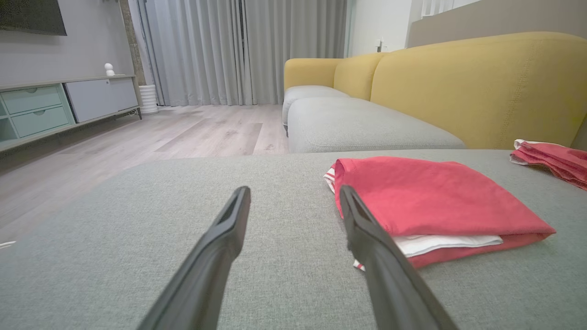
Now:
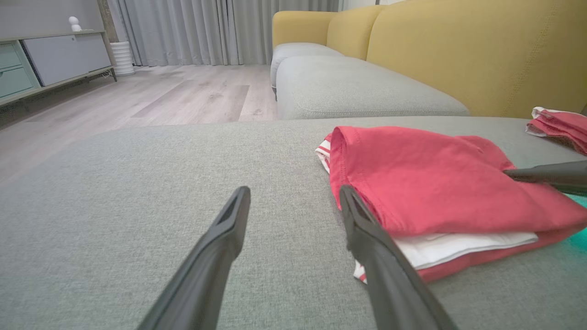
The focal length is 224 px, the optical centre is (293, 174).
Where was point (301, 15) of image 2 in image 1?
[310, 61]
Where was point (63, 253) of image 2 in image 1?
[133, 249]
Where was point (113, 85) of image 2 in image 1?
[138, 123]
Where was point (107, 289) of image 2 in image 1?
[170, 272]
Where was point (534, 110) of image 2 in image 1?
[516, 142]
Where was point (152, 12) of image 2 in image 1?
[177, 60]
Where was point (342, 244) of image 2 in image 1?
[345, 244]
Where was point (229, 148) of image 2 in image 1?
[253, 175]
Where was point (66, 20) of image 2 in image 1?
[102, 66]
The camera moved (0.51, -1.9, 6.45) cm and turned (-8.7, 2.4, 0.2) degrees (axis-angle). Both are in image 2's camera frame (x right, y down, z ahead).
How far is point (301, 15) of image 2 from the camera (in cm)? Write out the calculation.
Match in image 1: (310, 61)
Lens distortion: small
Without the rotation = (310, 61) rotated by (8.7, -2.4, -0.2) degrees = (301, 15)
Disparity in x = 301 - 301 = 0 px, too small to triangulate
Estimated depth ≈ 234.8 cm
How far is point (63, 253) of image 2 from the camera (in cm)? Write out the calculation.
Match in image 1: (133, 249)
Lens distortion: too large to triangulate
Estimated depth ≈ 17.0 cm
